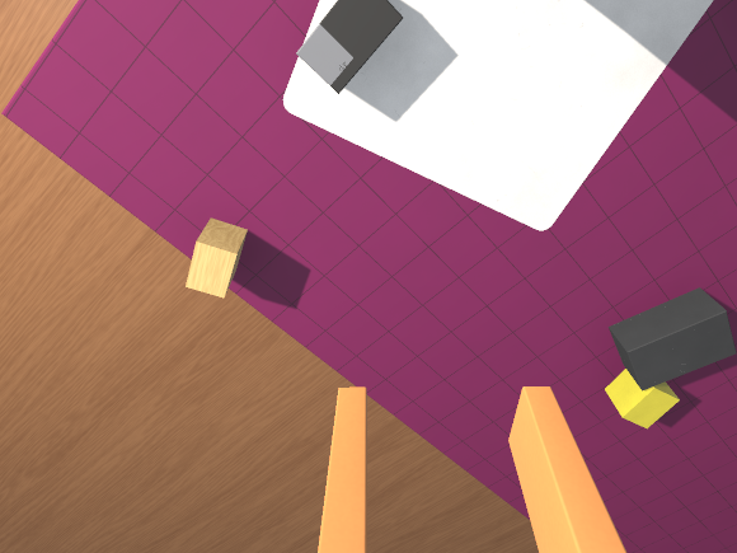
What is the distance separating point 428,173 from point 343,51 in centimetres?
12.0

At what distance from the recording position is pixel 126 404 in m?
1.77

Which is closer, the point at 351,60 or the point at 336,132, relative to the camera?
the point at 351,60

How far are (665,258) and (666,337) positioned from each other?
0.07m

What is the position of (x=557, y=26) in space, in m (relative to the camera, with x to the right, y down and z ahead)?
(0.134, -0.177, 0.352)

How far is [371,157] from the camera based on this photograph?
39.5 centimetres

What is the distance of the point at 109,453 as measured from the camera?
189.5cm

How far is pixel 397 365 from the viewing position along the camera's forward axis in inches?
19.81

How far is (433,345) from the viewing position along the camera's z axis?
49.1 centimetres

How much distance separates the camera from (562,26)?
35.2 centimetres

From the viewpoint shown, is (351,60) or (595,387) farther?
(595,387)

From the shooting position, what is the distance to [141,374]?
5.595ft

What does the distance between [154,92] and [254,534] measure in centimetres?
223.9

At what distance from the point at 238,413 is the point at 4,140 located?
3.617 feet

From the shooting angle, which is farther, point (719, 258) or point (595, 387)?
point (595, 387)

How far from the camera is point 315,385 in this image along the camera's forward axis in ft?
5.75

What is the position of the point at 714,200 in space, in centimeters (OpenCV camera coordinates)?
(29.6, -6.5, 42.1)
